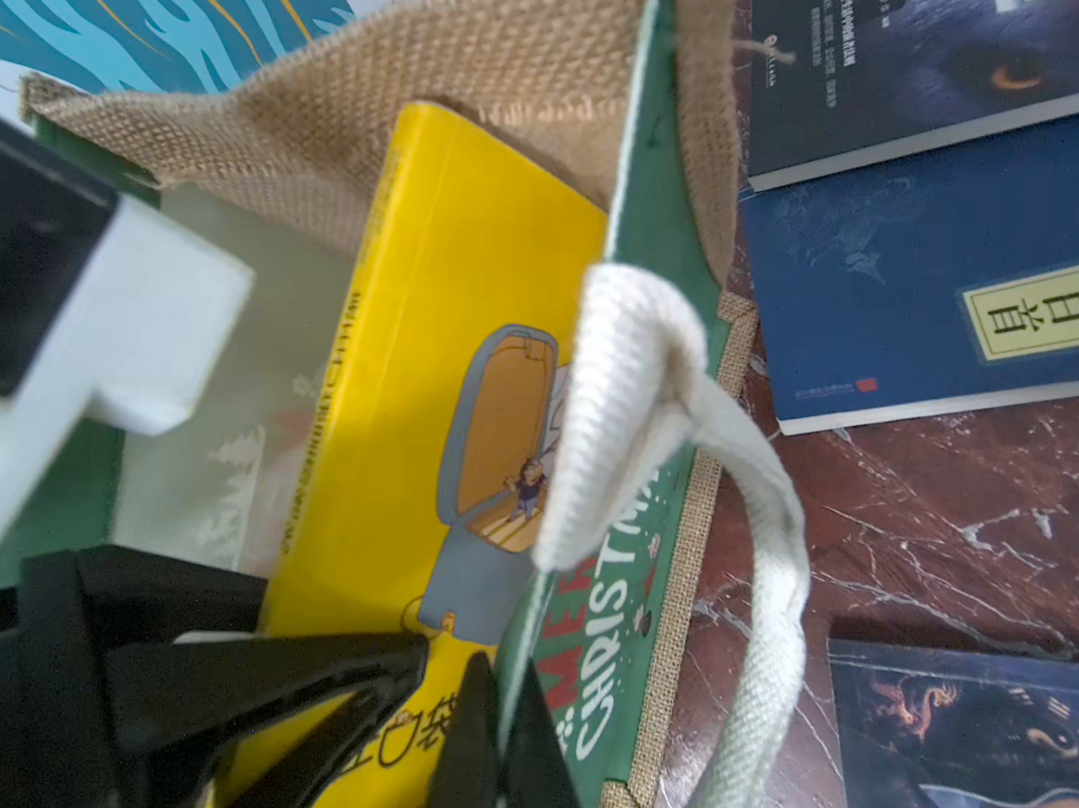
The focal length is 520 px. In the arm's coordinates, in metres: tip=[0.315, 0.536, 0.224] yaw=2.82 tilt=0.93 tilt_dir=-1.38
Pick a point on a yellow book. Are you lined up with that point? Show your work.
Yellow book: at (449, 288)
Spot straight below the gripper: (726, 608)
Gap right in the picture ≈ -0.007 m
Gap up in the picture ≈ 0.072 m
Picture right, in the arm's axes = (cos(yaw), sin(yaw)) = (cos(2.82), sin(2.82)) = (-0.949, 0.316)
Picture up, in the arm's axes = (-sin(yaw), cos(yaw)) = (-0.316, -0.949)
Move = gap right × picture right + gap up × picture up = -0.007 × (-0.949, 0.316) + 0.072 × (-0.316, -0.949) = (-0.016, -0.071) m
New position = tip + move = (0.315, 0.536) + (-0.016, -0.071) = (0.299, 0.465) m
Length of the move = √((-0.016)² + (-0.071)²) = 0.073 m
Lined up (within 0.02 m)? 0.073 ≥ 0.02, so no
